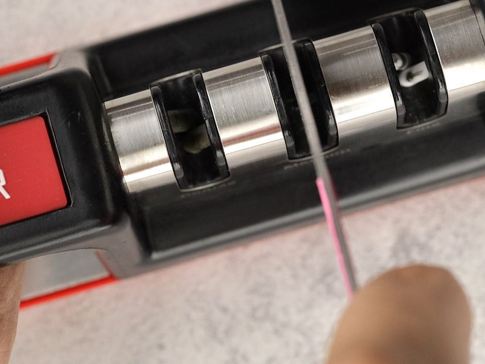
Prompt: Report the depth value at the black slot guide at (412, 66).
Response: Estimated at 20.6 cm.

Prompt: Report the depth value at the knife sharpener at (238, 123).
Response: Estimated at 19.9 cm.

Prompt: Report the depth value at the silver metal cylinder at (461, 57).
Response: Estimated at 19.7 cm.

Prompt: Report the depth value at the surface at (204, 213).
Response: Estimated at 22.1 cm.

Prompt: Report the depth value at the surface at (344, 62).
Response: Estimated at 19.9 cm.

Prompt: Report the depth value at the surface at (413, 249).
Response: Estimated at 23.4 cm.

